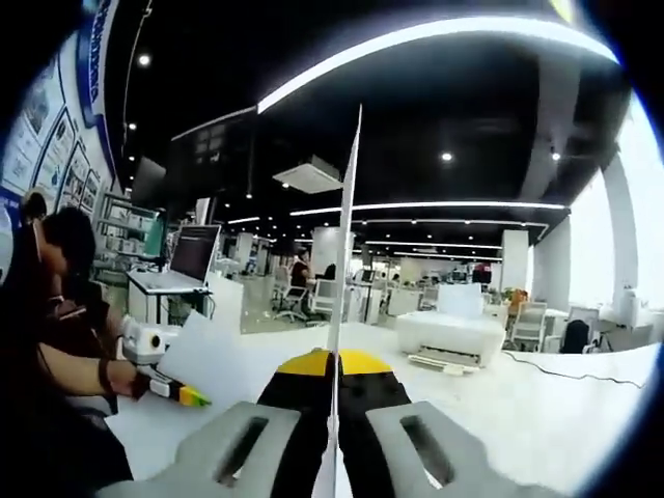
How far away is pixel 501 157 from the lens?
228.1 cm

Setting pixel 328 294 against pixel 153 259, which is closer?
pixel 153 259

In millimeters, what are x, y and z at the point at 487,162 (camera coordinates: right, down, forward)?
(2348, -1362, 2512)

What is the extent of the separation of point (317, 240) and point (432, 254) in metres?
2.826

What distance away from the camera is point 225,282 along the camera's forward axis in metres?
2.039

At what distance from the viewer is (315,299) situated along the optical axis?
127.84 inches

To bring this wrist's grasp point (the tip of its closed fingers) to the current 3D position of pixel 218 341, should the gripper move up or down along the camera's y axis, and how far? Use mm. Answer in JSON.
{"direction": "down", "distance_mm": 95}

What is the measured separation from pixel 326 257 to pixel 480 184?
359.9 centimetres

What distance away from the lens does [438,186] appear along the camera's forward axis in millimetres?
3591

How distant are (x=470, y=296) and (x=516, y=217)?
498.5 cm

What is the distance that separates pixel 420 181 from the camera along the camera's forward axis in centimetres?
358.0

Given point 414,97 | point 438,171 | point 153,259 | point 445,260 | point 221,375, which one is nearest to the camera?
point 221,375

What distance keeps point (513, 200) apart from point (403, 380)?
4.175 meters

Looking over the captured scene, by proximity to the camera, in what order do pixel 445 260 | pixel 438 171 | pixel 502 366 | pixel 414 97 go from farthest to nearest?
pixel 445 260
pixel 438 171
pixel 414 97
pixel 502 366

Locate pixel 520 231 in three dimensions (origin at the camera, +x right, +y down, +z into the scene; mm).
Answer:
(4814, -511, 4061)

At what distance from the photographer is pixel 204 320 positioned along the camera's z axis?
32.7cm

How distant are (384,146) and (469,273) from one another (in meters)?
3.949

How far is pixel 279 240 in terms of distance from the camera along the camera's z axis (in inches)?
195.45

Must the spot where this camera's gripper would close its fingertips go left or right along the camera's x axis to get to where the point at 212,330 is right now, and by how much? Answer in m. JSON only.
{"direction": "left", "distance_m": 0.219}

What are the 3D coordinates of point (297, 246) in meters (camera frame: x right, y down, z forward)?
(-0.809, -0.122, 4.937)

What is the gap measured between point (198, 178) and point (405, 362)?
3.558 ft

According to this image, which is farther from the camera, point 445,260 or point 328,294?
point 445,260

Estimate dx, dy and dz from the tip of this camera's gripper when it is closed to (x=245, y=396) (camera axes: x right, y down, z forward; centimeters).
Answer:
(-14.4, 16.4, 13.1)

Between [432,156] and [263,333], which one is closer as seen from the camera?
[263,333]

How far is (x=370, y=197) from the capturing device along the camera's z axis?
462.6cm

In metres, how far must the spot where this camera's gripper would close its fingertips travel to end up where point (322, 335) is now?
0.830

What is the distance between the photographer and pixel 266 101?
1.732 metres
